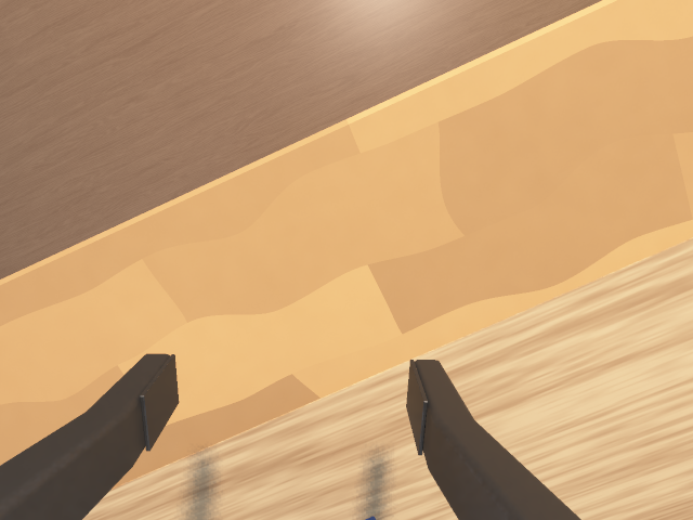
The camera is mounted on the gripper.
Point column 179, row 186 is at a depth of 109.5 cm.
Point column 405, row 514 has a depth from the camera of 19.2 cm.
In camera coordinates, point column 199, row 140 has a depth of 106.2 cm.
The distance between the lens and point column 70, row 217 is 112.3 cm.
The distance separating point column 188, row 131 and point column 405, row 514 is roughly 105.4 cm.
